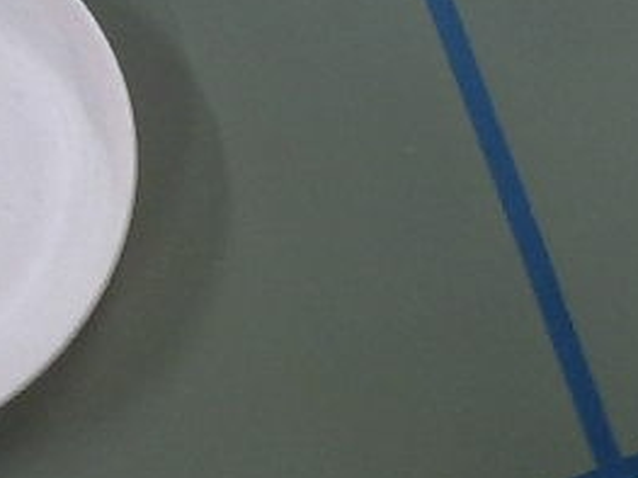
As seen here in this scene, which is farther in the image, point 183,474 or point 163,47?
point 163,47

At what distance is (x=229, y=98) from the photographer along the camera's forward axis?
16.70 inches

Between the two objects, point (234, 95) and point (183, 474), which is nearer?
point (183, 474)

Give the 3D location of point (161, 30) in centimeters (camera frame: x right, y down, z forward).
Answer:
(-5.8, -7.7, 43.0)

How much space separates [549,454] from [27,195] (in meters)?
0.21

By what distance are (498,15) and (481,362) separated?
13.3cm

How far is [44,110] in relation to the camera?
1.376ft

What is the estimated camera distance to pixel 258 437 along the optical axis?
401 mm

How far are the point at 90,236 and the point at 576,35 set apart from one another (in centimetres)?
19.5

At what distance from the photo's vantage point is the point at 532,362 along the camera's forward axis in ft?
1.33

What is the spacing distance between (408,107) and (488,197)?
4.5 cm

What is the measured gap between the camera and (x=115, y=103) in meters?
0.41

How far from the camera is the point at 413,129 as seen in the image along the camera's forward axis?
1.384 feet

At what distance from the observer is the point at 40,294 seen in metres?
0.41

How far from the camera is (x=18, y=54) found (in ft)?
1.39

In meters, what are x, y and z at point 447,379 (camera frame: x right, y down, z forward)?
(0.046, 0.051, 0.404)

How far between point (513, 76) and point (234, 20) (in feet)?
0.35

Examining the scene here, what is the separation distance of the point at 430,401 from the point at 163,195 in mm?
122

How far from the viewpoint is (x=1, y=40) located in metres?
0.42

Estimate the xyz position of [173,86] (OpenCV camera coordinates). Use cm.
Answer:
(-5.3, -5.6, 42.5)
